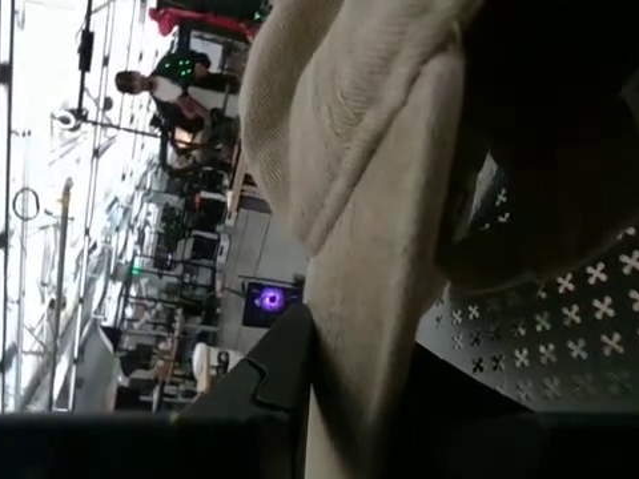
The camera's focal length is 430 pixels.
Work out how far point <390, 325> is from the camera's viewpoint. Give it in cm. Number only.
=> 7.2
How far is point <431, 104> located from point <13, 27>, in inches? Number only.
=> 136.4
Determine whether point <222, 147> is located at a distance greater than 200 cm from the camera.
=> Yes.
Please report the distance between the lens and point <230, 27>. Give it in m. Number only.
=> 2.368
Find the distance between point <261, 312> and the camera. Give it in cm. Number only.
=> 237.0
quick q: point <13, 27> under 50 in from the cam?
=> No.
